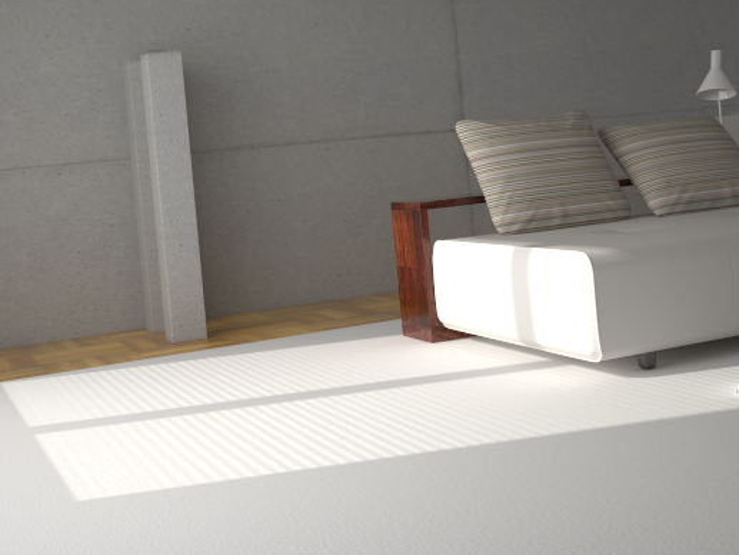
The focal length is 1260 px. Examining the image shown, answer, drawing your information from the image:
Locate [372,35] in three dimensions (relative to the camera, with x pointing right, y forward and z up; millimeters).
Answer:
(14, 8799, 1697)

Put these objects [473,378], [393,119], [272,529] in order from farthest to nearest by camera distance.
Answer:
[393,119] > [473,378] > [272,529]

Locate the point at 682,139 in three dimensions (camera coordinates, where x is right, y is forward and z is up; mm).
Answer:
(1696, 6710, 740)

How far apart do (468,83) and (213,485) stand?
5470mm

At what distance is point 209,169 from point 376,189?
3.88 feet

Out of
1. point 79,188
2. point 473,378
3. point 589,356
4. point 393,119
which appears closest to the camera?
point 589,356

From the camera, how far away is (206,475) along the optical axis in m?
4.28

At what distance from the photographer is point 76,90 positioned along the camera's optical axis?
26.7ft

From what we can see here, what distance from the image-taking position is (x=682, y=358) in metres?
5.34

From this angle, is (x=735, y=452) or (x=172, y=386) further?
(x=172, y=386)

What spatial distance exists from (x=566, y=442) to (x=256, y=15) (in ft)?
16.8

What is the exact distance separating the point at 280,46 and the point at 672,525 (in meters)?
5.97

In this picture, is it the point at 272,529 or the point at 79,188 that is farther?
the point at 79,188

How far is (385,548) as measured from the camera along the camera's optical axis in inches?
130

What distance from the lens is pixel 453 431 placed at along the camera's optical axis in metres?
4.50

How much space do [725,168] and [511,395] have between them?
236cm

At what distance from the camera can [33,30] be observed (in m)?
8.03

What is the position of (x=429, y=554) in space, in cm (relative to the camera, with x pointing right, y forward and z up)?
(15, 321, -68)

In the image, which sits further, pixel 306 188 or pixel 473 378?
pixel 306 188

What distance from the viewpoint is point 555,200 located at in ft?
20.7

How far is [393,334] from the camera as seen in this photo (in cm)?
695

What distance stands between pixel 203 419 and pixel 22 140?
3511mm

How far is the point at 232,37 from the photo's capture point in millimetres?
8458
